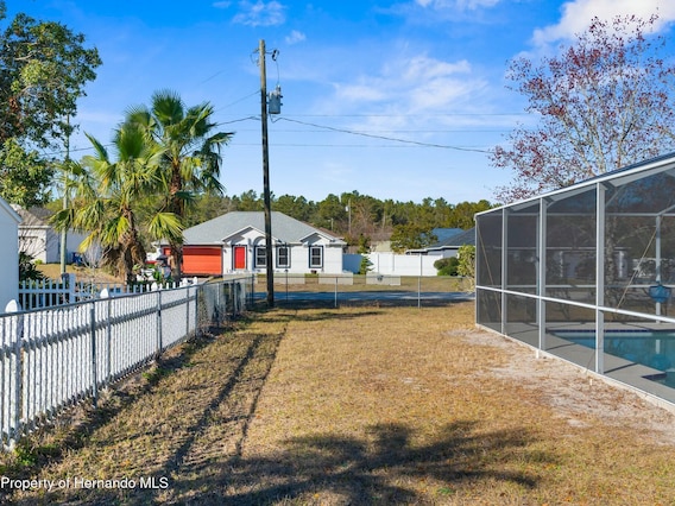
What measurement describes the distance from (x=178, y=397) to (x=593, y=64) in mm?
15838

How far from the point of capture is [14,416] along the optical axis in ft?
16.0

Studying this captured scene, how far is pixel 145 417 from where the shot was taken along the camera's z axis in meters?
6.15

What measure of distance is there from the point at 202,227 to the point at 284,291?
14.8 metres

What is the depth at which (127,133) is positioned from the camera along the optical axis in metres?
11.9

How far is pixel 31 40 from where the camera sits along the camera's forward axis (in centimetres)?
1673

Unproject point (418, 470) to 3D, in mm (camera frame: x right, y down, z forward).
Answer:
(631, 1691, 4759)

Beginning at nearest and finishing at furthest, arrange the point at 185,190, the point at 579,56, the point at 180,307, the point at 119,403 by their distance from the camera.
the point at 119,403 → the point at 180,307 → the point at 185,190 → the point at 579,56

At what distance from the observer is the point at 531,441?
18.4ft

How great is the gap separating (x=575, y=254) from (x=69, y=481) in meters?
10.3

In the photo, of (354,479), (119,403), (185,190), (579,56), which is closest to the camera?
(354,479)

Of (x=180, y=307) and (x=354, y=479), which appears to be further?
(x=180, y=307)

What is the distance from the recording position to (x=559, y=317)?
11760 millimetres

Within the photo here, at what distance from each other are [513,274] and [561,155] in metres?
7.32

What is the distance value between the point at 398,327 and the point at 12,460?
10961 millimetres

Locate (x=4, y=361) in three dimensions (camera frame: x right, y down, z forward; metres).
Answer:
(-2.58, 0.84, 4.72)

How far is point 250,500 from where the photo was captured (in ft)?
13.4

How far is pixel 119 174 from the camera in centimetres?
1179

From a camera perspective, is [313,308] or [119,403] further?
[313,308]

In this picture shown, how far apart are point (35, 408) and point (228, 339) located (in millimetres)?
7070

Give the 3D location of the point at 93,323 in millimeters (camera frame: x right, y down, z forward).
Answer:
(-2602, 753, 6511)

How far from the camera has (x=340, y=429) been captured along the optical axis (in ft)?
19.5

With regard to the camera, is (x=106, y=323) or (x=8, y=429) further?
(x=106, y=323)
